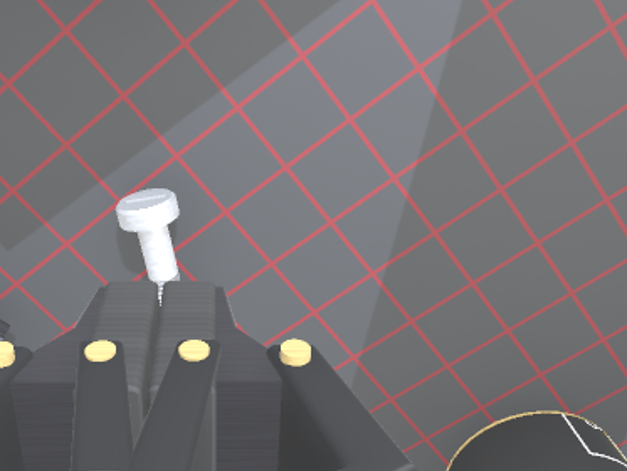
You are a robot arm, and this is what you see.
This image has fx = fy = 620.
camera distance: the bolt near <152, 231> less than the spot at <595, 249>? Reply YES or NO. YES
I want to know how far the spot at <9, 261> is from the camera. I need it in cm. Roughly is fine. Say it as you would aloud. Sixteen centimetres
I'd like the distance from the camera to the spot at <540, 221>. I need it in cm. Roughly is fine. Say it as you would aloud. Seventeen centimetres
